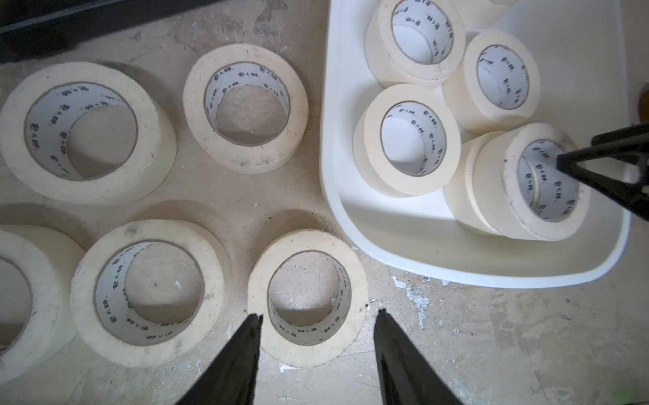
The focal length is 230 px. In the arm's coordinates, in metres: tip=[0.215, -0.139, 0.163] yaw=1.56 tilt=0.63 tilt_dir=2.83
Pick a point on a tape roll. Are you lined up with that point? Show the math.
Tape roll: pixel (68, 89)
Going straight down, the gripper lands at: (292, 267)
Offset right in the picture ≈ -0.195 m
Offset up in the picture ≈ 0.152 m
Picture right, in the arm's axes = (cos(yaw), sin(yaw)) = (cos(1.56), sin(1.56)) = (0.011, 1.000)
Picture up, in the arm's axes = (-sin(yaw), cos(yaw)) = (-1.000, 0.011)
Move = offset right * picture right + offset up * picture up = -0.195 * (0.011, 1.000) + 0.152 * (-1.000, 0.011) = (-0.154, -0.193) m
Target = tip + move = (0.215, -0.139) + (-0.154, -0.193) = (0.061, -0.332) m
Length of the move = sqrt((-0.154)^2 + (-0.193)^2) = 0.247 m
Lined up (within 0.02 m)? 0.247 >= 0.02, so no
